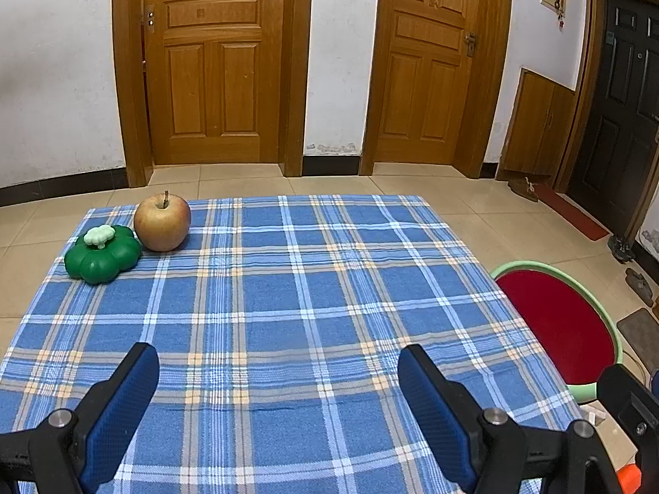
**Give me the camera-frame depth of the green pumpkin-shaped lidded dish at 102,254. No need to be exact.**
34cm

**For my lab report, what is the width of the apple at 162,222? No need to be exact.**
7cm

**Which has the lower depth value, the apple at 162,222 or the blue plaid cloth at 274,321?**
the blue plaid cloth

